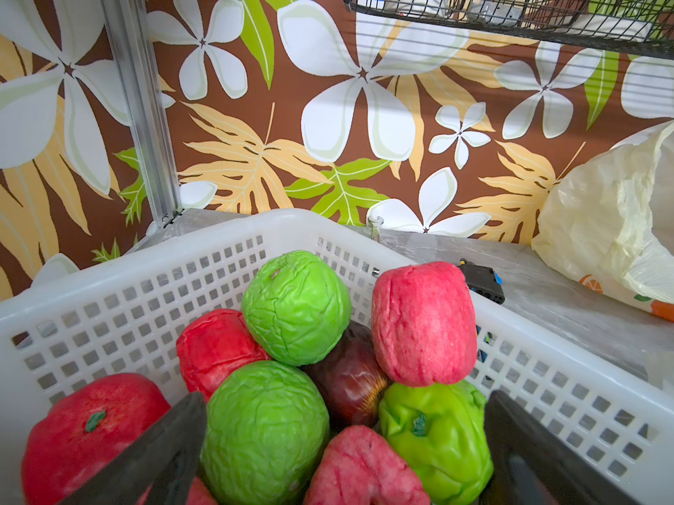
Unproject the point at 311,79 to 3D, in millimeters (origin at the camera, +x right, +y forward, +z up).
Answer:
(-37, 420, 241)

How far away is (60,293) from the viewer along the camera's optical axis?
0.543 feet

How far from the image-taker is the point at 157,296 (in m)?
0.200

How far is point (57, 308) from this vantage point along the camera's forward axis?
163 mm

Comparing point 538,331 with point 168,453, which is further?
point 538,331

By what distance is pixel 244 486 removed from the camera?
0.429ft

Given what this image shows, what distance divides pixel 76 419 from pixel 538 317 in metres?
0.434

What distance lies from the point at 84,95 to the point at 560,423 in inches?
21.65

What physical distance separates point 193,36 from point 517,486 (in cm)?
53.4

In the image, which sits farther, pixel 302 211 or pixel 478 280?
pixel 478 280

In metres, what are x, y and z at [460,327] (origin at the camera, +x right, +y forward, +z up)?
(0.066, 0.149, -0.037)

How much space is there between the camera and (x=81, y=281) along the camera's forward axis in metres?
0.174

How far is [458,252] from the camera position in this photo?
45.7 cm

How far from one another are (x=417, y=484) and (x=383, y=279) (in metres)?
0.097

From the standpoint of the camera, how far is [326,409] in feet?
0.570

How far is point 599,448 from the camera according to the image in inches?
6.23

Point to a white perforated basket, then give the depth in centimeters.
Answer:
(203,245), 21.9 centimeters

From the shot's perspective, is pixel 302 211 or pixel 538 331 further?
pixel 302 211
